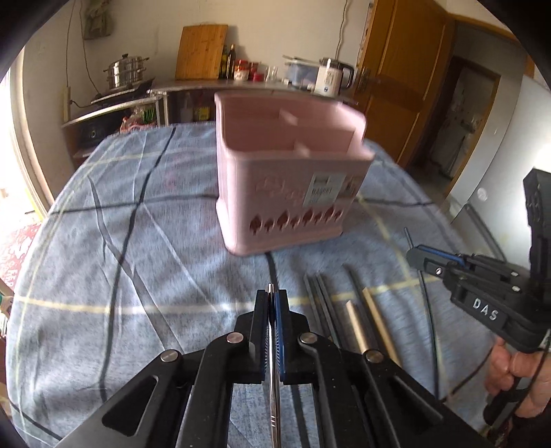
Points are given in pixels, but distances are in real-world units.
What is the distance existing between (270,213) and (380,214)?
0.649 feet

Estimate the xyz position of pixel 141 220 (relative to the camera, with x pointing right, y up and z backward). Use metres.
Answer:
(-0.162, 0.026, -0.225)

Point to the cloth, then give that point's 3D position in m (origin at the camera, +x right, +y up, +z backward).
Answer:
(138, 276), at (-0.135, -0.035, -0.179)

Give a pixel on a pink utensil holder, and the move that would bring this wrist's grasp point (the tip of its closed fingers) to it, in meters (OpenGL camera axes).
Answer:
[289, 172], offset (0.014, 0.089, -0.032)

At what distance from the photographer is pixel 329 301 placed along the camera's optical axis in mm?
195

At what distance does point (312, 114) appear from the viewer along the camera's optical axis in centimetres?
21.4

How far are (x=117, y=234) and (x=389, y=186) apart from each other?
462mm

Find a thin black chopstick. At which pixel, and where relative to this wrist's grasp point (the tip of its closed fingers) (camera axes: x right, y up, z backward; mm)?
(408,238), offset (202, 39, -138)

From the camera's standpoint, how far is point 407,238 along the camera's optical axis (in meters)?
0.271

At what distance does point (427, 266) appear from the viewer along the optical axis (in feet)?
0.474

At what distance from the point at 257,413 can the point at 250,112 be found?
273 millimetres

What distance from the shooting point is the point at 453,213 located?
1795mm

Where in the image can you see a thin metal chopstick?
[274,396]

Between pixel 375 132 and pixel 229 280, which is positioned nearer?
pixel 229 280

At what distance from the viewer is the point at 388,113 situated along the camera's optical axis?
3.835 feet

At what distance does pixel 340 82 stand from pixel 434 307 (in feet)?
4.064

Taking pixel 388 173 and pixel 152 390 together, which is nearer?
pixel 152 390

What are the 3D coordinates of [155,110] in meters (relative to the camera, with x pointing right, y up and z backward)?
(-0.668, 0.744, -0.898)

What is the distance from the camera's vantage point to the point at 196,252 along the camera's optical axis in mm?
209

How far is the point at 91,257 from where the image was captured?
179mm

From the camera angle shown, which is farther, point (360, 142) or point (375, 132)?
point (375, 132)
